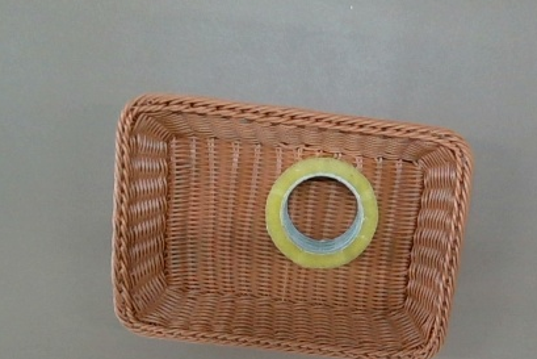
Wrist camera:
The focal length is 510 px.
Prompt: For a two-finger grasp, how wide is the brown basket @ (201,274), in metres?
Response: Roughly 0.241 metres

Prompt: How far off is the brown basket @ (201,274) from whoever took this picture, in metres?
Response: Roughly 0.570 metres

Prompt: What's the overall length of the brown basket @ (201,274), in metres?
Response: Roughly 0.343 metres

